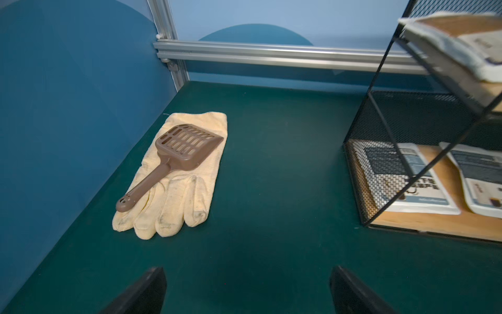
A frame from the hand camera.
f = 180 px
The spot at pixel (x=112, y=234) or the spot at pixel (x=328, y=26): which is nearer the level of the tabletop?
the spot at pixel (x=112, y=234)

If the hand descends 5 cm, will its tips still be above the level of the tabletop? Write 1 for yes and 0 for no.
1

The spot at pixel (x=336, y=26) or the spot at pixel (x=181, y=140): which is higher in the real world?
the spot at pixel (x=336, y=26)

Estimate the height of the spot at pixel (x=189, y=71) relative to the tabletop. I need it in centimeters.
approximately 1.5 cm

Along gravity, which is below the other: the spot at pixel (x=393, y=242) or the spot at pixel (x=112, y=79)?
the spot at pixel (x=393, y=242)

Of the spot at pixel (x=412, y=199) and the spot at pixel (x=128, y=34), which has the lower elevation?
the spot at pixel (x=412, y=199)

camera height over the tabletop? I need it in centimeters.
approximately 22.9 cm

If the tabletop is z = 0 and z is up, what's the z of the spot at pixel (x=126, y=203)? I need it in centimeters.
approximately 1.6 cm

